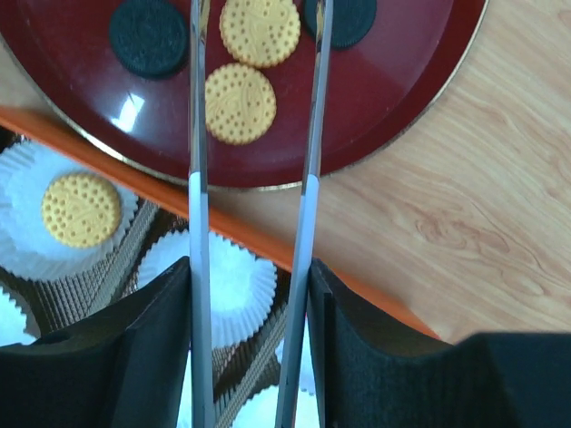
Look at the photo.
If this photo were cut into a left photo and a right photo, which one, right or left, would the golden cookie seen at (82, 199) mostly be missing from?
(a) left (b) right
b
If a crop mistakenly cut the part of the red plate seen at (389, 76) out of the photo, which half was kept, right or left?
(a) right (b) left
b
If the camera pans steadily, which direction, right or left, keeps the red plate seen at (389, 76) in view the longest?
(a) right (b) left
a
